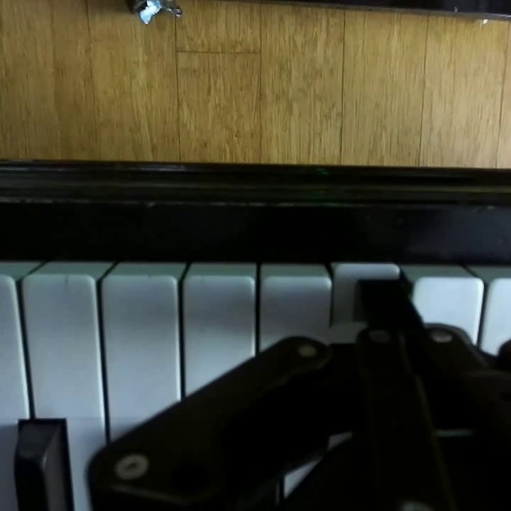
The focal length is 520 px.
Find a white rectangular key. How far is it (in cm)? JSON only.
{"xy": [140, 292], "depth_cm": 15.7}
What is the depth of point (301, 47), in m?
0.833
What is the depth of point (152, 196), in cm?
17.2
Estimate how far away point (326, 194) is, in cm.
18.0
